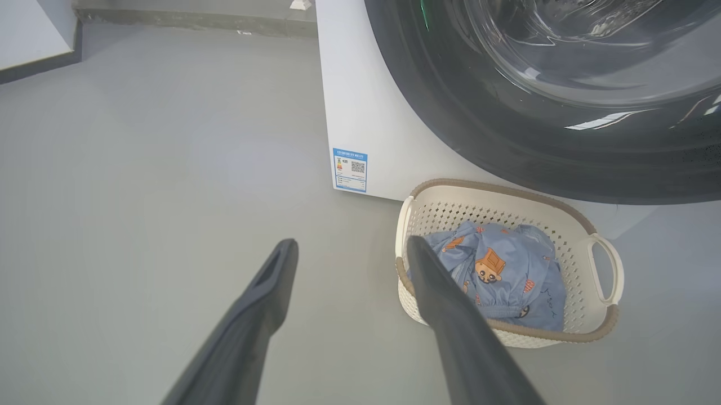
need width of the blue label
[centimeters] Tell me briefly.
Answer: 6.4 centimetres or so.
what's the real distance the blue label to the washing machine
[centimeters] Tell me briefly.
Answer: Estimated: 13.9 centimetres.
